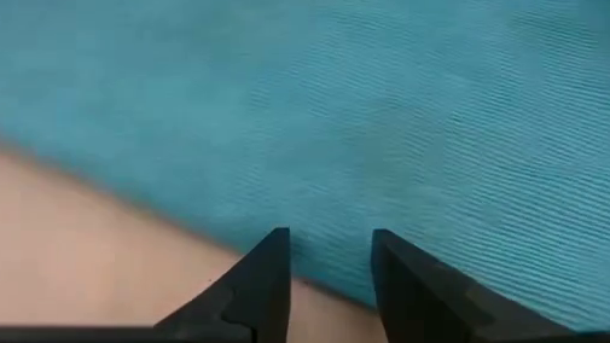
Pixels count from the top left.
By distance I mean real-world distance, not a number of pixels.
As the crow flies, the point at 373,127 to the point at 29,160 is 12 cm.
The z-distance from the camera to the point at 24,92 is 13 cm.
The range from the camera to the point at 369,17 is 15 cm.
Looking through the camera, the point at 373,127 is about 13 cm away.
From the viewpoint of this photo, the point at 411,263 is 8 cm away.
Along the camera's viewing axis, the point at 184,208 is 12 cm out.
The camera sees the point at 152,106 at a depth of 13 cm.
